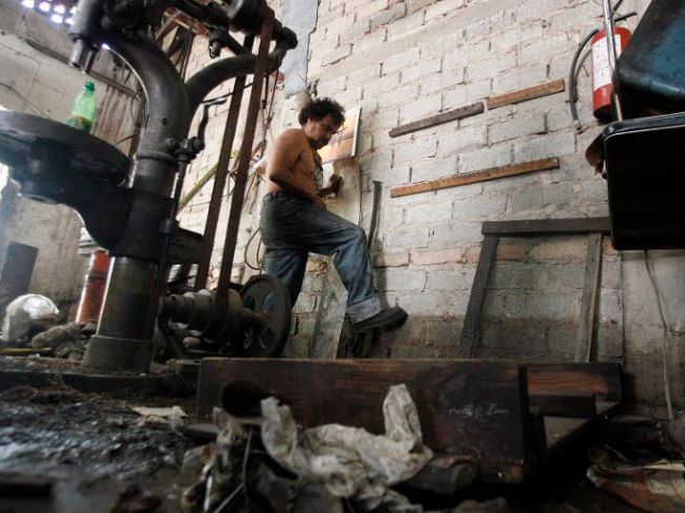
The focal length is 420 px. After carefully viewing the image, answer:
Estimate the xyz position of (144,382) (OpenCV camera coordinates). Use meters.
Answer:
(-0.68, 0.44, 1.48)

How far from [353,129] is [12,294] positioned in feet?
11.6

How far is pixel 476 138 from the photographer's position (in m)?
2.58

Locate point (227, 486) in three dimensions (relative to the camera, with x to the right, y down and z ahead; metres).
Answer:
(-0.19, 0.38, 0.70)

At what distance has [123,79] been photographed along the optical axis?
567cm

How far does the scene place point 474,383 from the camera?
2.61 ft

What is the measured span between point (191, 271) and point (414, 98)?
2298 mm

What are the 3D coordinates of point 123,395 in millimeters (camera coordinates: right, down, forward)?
(-716, 454, 1403)

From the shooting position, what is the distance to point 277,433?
73 centimetres

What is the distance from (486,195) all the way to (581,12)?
1163 mm

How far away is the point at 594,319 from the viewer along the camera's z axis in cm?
195

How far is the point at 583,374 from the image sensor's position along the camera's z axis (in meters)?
1.65

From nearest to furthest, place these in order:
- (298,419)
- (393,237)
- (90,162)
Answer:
(298,419)
(90,162)
(393,237)

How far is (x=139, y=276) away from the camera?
1.61 m

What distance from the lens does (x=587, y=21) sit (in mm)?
2341

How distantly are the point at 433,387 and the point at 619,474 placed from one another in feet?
2.40

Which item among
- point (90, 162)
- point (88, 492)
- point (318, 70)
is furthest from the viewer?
point (318, 70)

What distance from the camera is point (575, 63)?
7.43 feet

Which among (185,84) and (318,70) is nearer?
(185,84)

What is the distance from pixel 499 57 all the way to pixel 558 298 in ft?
5.13

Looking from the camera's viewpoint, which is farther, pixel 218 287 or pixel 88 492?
pixel 218 287

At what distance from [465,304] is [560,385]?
817 millimetres

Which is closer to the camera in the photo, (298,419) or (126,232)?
(298,419)
